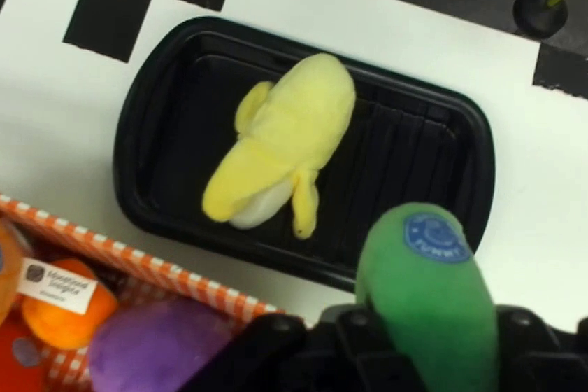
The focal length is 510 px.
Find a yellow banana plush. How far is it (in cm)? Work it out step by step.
Location: (292, 115)
Endpoints: (254, 225), (309, 57)
Apparent size = sqrt((309 - 254)**2 + (225 - 57)**2) = 177 px
Physical size ~ 11.4 cm
Distance from the camera = focal length * physical size / apparent size = 510 * 11.4 / 177 = 32.8 cm
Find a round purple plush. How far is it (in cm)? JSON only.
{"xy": [159, 339], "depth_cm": 29.1}
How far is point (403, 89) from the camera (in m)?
0.361
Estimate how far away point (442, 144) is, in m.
0.381
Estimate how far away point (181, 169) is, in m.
0.369
